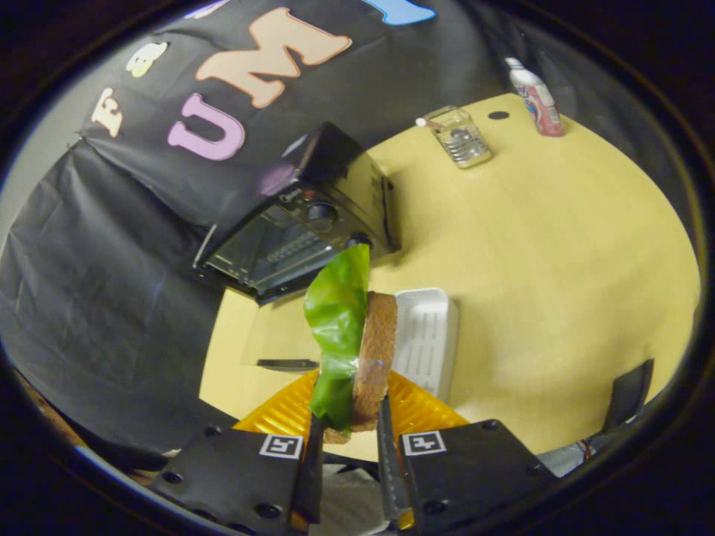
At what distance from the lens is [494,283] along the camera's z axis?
0.25 meters

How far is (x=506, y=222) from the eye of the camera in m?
0.28

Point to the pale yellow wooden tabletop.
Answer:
[561,246]

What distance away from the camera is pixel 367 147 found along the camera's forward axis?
0.67 meters

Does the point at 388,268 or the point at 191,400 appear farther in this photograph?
the point at 191,400

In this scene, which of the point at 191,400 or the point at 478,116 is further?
the point at 191,400

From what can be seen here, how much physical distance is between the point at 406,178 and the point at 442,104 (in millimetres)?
338

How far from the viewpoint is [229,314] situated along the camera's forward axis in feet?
2.20

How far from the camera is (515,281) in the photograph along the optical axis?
0.24m

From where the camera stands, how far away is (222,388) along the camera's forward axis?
1.584ft

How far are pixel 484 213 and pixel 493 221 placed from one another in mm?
24

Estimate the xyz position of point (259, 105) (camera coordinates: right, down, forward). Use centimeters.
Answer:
(-28.3, -55.9, 51.8)

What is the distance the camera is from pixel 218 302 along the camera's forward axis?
3.187 ft

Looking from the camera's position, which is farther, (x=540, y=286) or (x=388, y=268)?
(x=388, y=268)

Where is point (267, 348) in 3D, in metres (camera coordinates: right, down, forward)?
(-0.185, 0.187, 0.451)

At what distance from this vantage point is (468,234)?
1.029 feet

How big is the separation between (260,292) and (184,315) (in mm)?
652

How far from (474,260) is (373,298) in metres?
0.23
